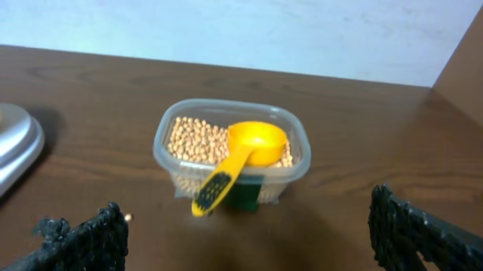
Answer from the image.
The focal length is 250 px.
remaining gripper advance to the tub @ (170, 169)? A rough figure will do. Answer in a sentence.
In the pointing direction, the distance still to close between the jaws and the tub @ (170, 169) is 5 inches.
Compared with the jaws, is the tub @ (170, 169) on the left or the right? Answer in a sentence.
For alignment with the tub @ (170, 169), the direction of travel is left.
